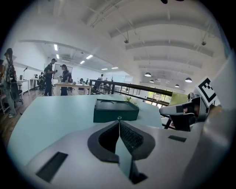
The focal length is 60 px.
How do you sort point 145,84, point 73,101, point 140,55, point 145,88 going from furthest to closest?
point 145,84
point 140,55
point 145,88
point 73,101

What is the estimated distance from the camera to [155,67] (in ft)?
13.376

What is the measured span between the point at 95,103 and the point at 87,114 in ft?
0.303

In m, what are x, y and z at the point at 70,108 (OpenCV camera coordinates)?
(-0.296, 0.089, 0.277)

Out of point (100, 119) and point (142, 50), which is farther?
point (142, 50)

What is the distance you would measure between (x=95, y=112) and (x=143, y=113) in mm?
374

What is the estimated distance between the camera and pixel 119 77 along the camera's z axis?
5393 millimetres

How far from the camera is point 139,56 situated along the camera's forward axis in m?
3.696

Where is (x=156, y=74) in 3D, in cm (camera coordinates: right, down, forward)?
(394.3, -205.6, 491.9)

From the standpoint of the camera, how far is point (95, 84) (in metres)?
2.882

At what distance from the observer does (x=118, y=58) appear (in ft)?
10.139

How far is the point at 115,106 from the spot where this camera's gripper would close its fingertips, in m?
0.182

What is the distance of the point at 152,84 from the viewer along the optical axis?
5505 millimetres

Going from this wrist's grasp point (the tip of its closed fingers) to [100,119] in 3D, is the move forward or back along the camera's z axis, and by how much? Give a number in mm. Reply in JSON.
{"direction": "forward", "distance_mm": 124}

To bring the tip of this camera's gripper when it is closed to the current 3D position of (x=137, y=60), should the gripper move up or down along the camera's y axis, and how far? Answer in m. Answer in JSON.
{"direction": "up", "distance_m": 2.853}

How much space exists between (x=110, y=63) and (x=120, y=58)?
0.931 metres

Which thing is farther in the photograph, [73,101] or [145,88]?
[145,88]

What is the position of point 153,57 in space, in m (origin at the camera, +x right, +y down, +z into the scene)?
(2.641, -2.764, 3.263)

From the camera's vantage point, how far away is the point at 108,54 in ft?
8.275

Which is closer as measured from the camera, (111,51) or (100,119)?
(100,119)

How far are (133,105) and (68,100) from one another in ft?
1.697

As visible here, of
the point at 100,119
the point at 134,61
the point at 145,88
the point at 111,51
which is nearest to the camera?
the point at 100,119

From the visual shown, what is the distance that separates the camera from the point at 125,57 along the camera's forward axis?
11.492ft

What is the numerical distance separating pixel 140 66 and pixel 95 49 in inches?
172.68

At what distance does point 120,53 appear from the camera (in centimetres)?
309.3

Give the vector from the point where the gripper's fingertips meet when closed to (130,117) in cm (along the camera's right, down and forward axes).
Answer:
(6.0, 7.1, 17.7)

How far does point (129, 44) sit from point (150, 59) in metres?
1.963
